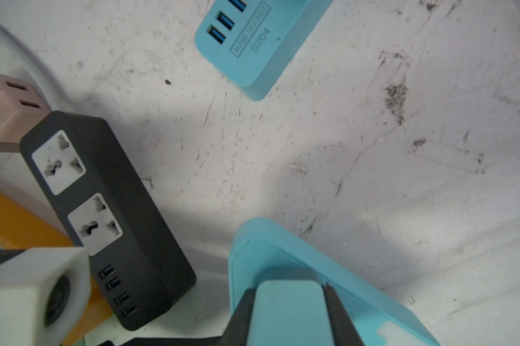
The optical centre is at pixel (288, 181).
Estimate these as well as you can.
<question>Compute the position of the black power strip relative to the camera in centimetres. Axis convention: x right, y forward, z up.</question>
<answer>(-15.3, 15.0, 1.6)</answer>
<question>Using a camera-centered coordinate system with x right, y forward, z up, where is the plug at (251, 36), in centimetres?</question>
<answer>(-2.2, 12.9, 8.3)</answer>
